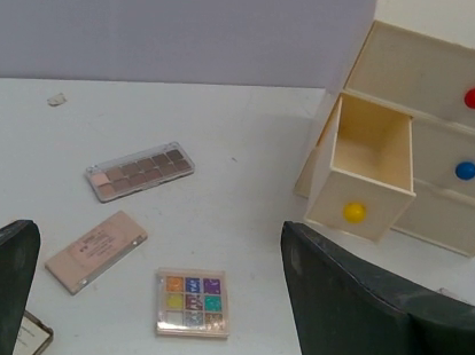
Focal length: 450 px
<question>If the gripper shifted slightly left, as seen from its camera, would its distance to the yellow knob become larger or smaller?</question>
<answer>larger</answer>
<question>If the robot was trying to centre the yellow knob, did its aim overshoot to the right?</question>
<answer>no</answer>
